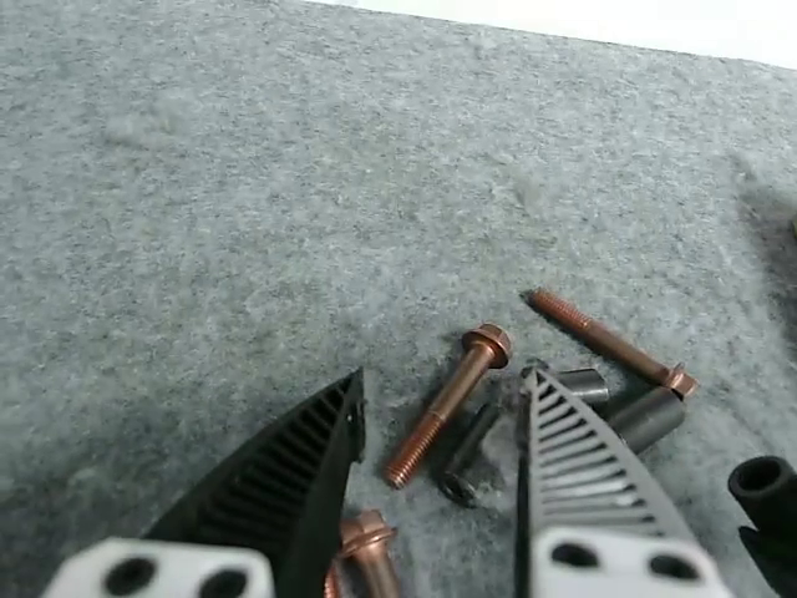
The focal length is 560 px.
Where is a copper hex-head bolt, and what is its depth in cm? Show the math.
Location: (488, 348)
Edges: (386, 468), (501, 330)
Apparent span = √((501 - 386)² + (468 - 330)²) = 180 px
Physical span ≈ 6.9 cm
Depth = focal length × physical span / apparent span = 560 × 6.9 / 180 = 21.5 cm
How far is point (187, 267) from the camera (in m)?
0.232
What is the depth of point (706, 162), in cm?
35.2
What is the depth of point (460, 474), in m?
0.184
